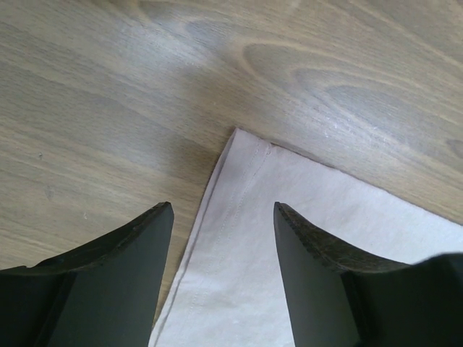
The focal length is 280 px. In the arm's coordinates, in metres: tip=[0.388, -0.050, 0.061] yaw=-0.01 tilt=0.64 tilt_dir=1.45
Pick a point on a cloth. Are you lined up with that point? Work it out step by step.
Cloth: pixel (226, 301)
Where the gripper would land, going straight down: (219, 186)
Offset right in the picture: about 0.002 m
Offset up in the picture: about -0.096 m
Picture right, in the arm's axes = (cos(yaw), sin(yaw)) = (cos(-0.01), sin(-0.01)) = (1.000, -0.010)
Picture up, in the arm's axes = (-sin(yaw), cos(yaw)) = (0.010, 1.000)
Move = offset right * picture right + offset up * picture up = 0.002 * (1.000, -0.010) + (-0.096) * (0.010, 1.000) = (0.001, -0.096) m
Target = tip + move = (0.388, -0.050) + (0.001, -0.096) = (0.389, -0.146) m
Distance to move = sqrt(0.001^2 + (-0.096)^2) = 0.096 m
Lined up (within 0.02 m)? 0.096 >= 0.02, so no
